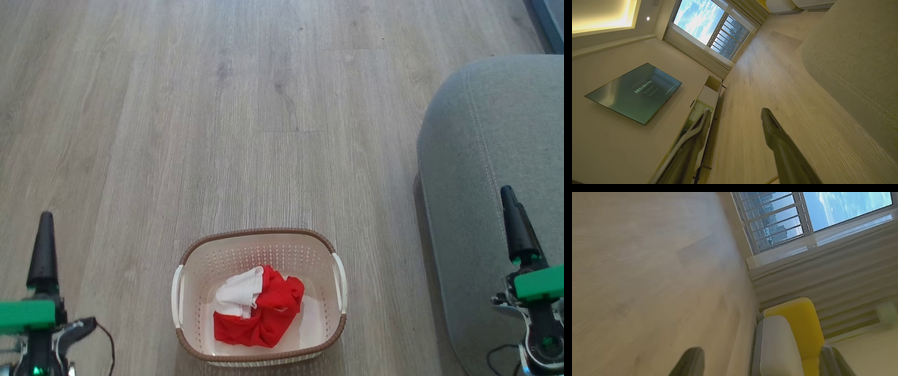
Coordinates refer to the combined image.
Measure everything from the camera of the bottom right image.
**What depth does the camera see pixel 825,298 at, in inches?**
I'd say 147.0 in.

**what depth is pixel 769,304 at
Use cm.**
The camera is 382.5 cm from pixel 769,304.

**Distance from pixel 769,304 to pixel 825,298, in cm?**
Estimated: 74.5 cm.

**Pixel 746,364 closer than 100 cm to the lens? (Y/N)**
N.

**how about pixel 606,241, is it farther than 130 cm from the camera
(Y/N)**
N.

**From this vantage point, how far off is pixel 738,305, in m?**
I'd estimate 2.567 m.

